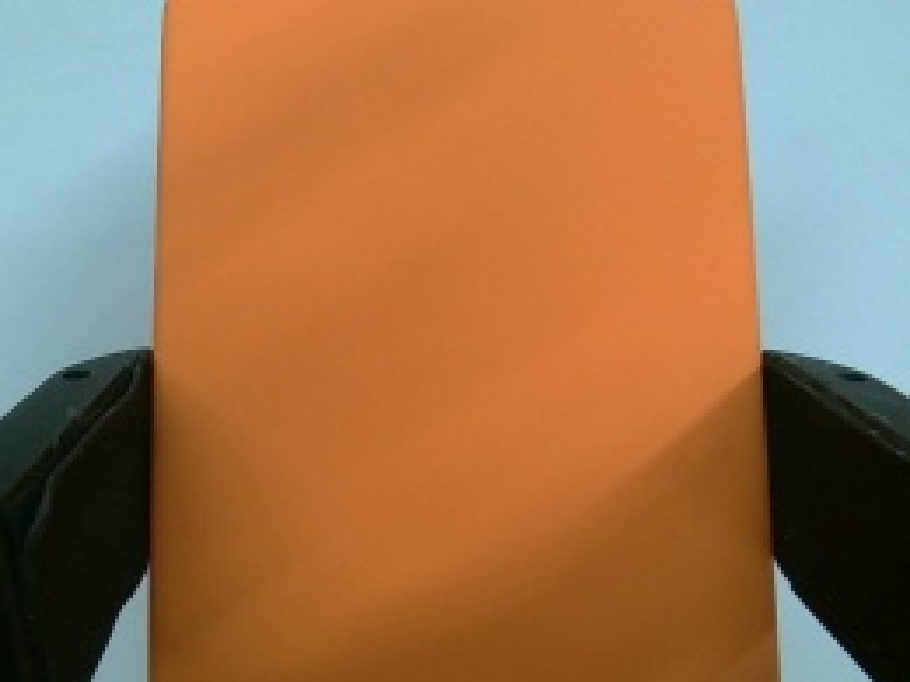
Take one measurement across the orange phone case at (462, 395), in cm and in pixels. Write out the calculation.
Physical size ≈ 6.8 cm
Edges: (159, 395), (757, 395)
Size in the image = 757 − 159 = 598 px
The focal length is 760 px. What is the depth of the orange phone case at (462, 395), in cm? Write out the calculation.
Depth = focal length × physical size ÷ size in the image = 760 × 6.8 ÷ 598 = 8.6 cm
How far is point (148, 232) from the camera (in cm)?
18.9
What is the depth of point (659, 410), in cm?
8.6
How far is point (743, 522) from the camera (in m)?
0.09
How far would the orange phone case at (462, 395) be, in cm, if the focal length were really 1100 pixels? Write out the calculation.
Depth = focal length × physical size ÷ size in the image = 1100 × 6.8 ÷ 598 = 12.5 cm
